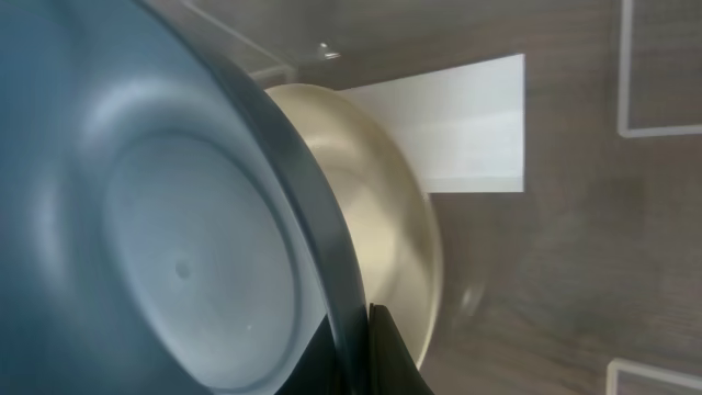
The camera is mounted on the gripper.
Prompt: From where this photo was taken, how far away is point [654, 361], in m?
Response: around 0.156 m

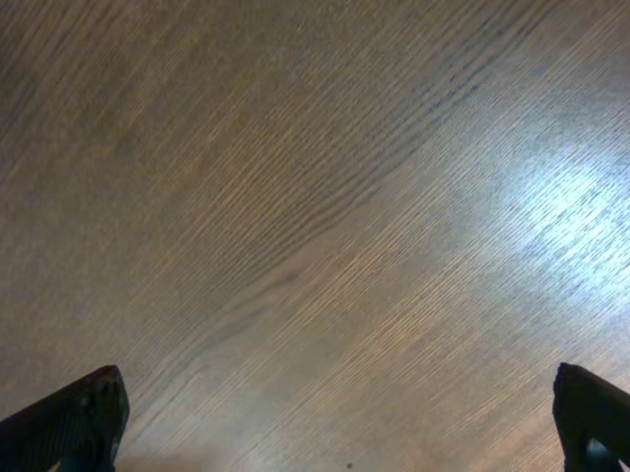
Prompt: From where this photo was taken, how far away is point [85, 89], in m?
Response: around 0.241 m

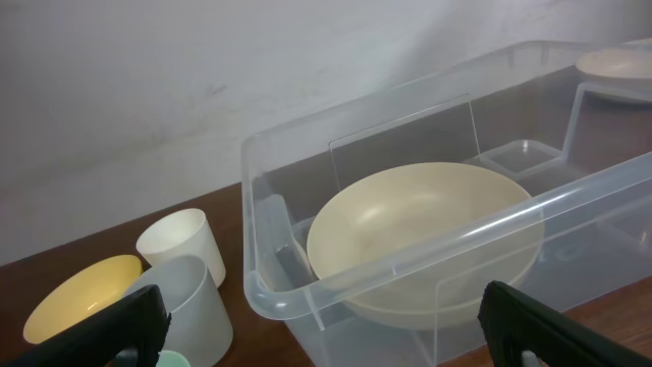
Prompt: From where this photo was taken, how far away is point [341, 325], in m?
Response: around 0.187 m

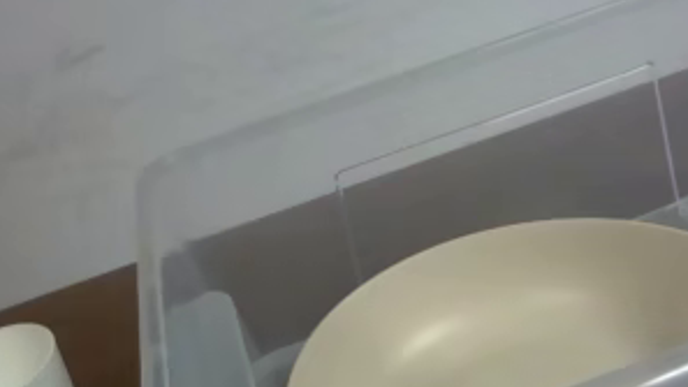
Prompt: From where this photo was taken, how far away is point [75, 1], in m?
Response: around 0.547 m

